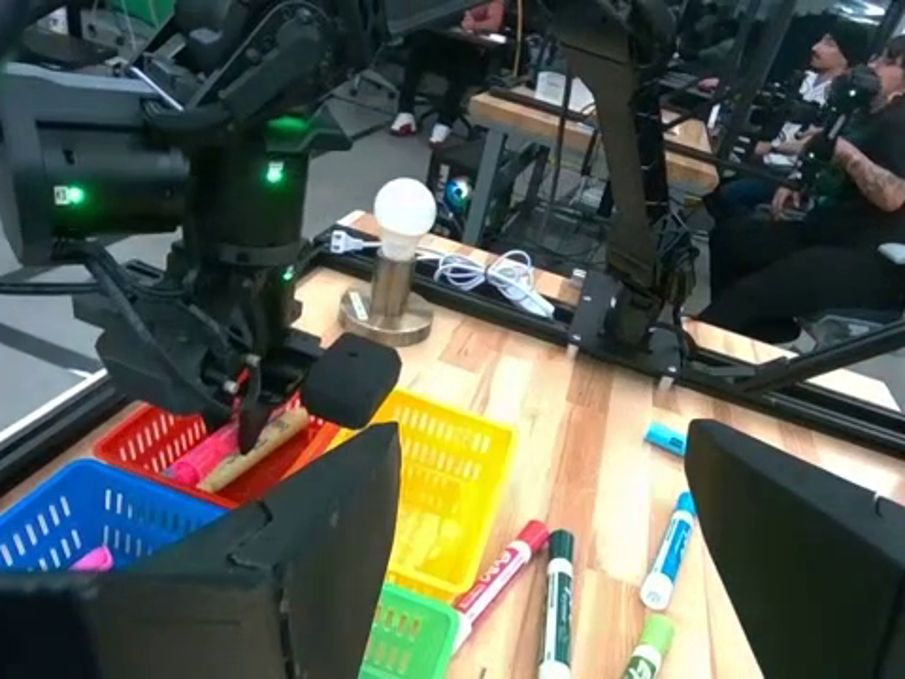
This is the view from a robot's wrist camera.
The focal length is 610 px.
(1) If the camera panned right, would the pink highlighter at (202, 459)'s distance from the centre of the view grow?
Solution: yes
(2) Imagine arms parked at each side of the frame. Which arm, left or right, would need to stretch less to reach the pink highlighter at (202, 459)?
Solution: left
